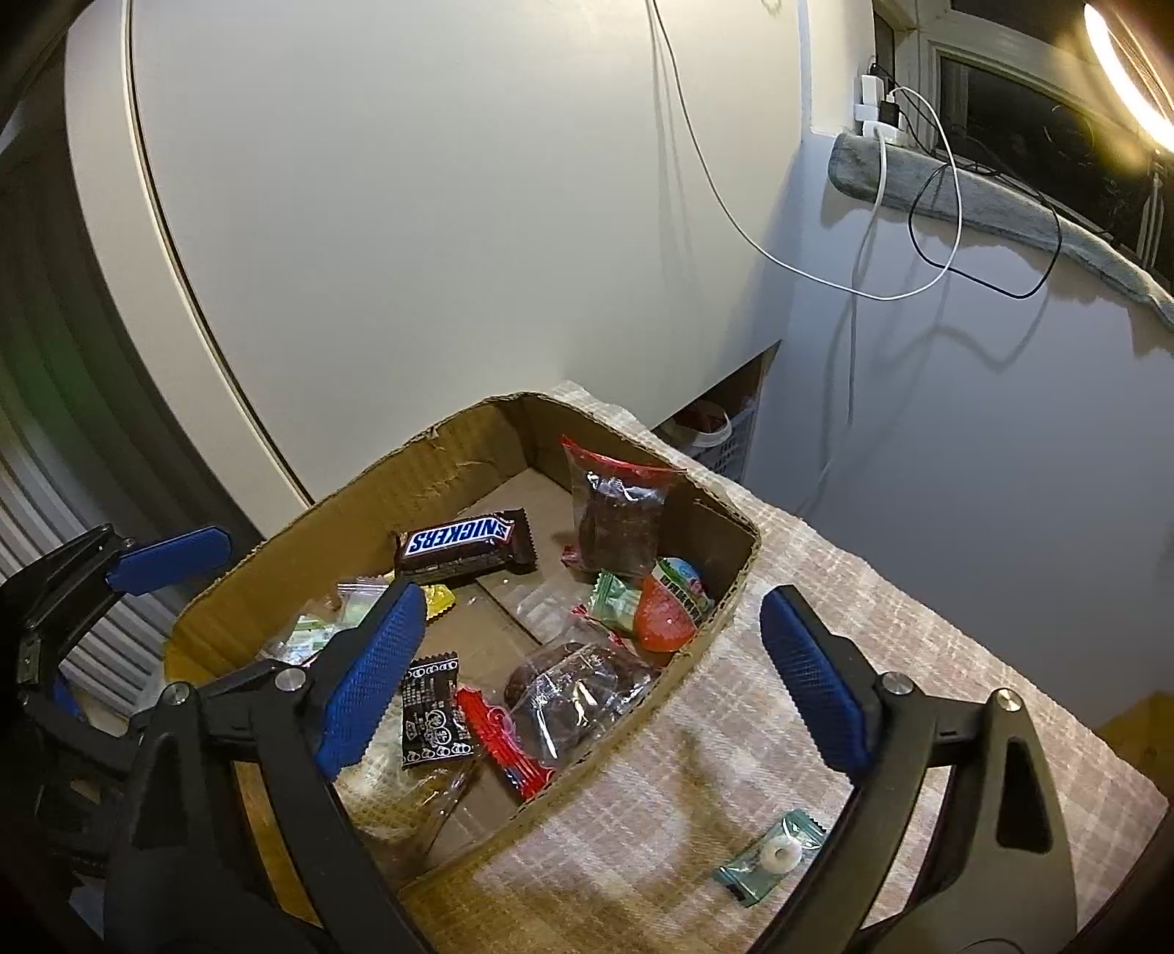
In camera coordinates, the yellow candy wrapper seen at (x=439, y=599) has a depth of 21.7 cm.
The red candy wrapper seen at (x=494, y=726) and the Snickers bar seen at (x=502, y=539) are 10.0 cm apart.
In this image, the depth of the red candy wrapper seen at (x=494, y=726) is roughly 14.3 cm.
